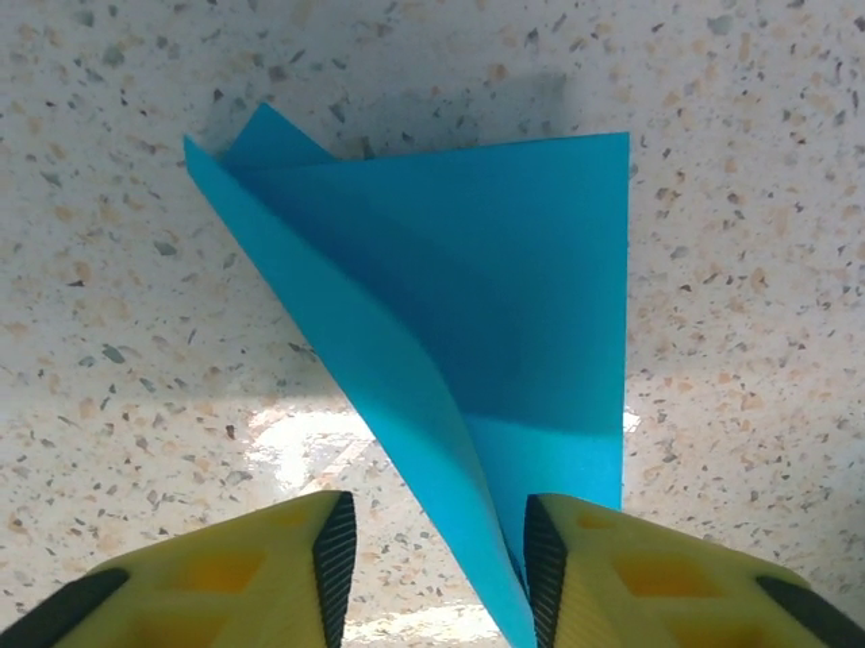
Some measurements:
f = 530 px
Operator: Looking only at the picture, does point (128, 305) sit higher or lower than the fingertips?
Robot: higher
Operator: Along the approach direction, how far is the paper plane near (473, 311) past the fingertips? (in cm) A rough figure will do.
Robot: 3
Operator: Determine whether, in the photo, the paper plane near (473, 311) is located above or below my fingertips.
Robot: above
